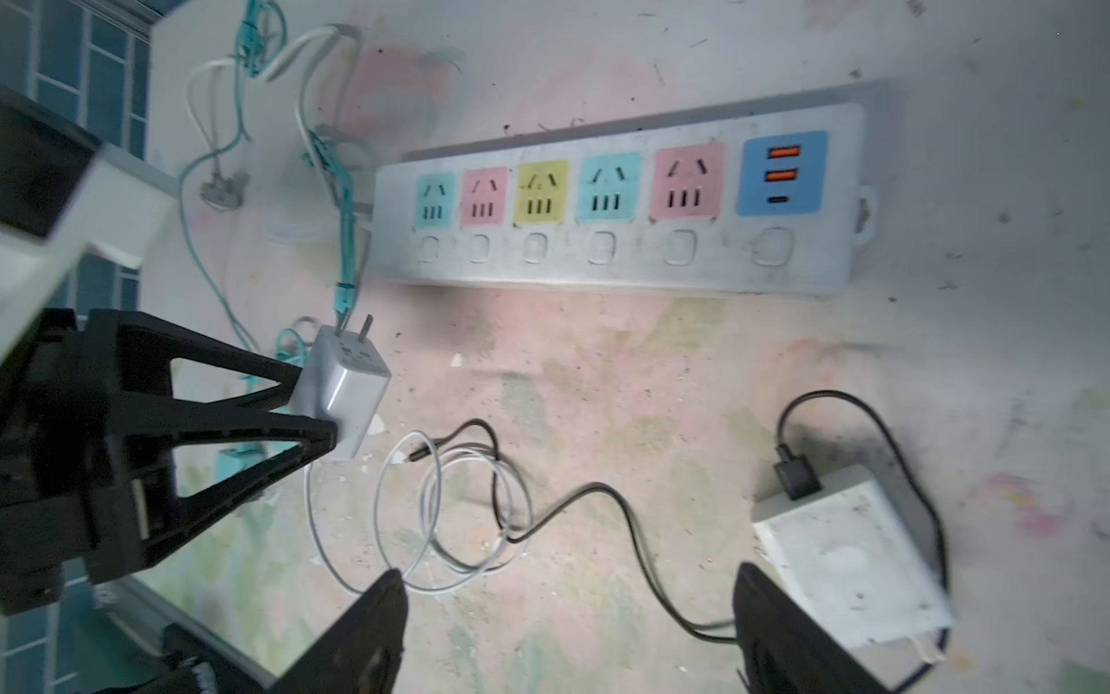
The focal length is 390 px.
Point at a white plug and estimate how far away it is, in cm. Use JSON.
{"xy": [344, 374], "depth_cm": 18.5}
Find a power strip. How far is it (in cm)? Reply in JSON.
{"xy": [718, 206], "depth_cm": 19.0}
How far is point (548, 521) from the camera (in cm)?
25.8
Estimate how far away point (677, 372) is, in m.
0.23
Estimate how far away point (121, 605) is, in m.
0.52
